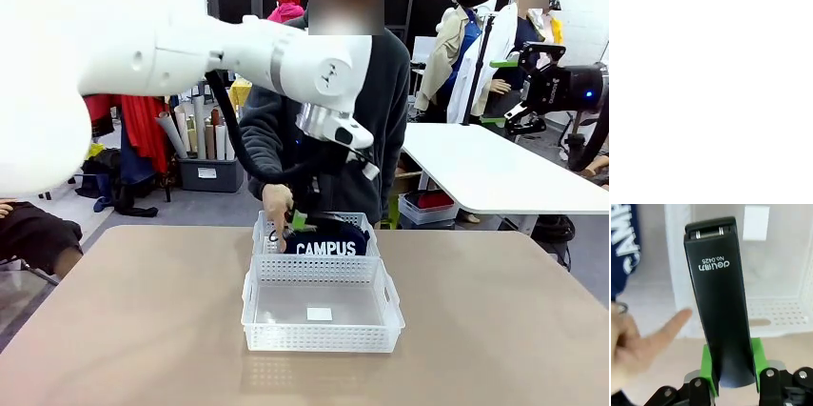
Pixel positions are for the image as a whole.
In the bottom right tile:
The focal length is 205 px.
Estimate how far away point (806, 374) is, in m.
0.099
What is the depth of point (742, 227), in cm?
28.3
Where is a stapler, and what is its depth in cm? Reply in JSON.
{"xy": [718, 298], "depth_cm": 10.9}
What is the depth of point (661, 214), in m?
0.260
